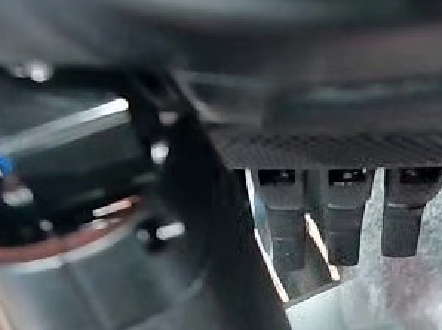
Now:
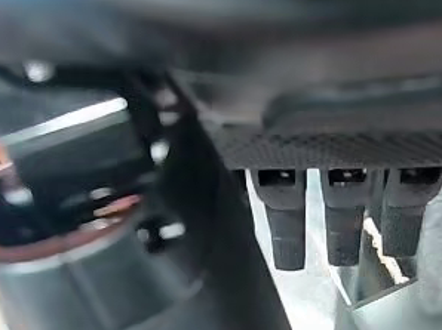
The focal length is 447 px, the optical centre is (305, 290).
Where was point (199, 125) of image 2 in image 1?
on the gripper
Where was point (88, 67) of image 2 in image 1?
on the gripper
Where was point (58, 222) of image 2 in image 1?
on the gripper
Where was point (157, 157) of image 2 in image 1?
on the gripper
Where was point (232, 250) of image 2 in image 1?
on the gripper
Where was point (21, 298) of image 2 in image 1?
on the gripper
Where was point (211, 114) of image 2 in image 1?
on the gripper
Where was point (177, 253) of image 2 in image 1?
on the gripper
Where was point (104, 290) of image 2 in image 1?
on the gripper
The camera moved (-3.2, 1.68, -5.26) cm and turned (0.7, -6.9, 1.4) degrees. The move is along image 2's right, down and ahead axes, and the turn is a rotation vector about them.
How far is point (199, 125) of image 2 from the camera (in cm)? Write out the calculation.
Same point in image 1: it moves with the camera, so can't triangulate
Depth ~ 6.5 cm
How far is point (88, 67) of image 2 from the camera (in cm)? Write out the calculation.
Same point in image 1: it moves with the camera, so can't triangulate
Depth ~ 5.5 cm
